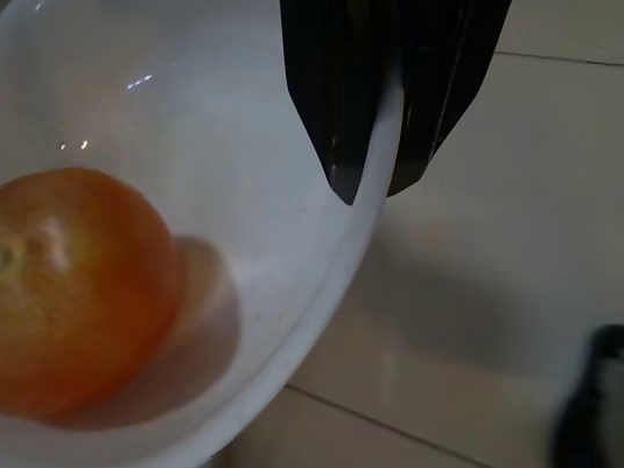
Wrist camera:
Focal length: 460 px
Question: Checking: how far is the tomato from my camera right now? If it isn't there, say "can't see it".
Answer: 11.2 cm.

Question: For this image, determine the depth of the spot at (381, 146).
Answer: 7.4 cm.

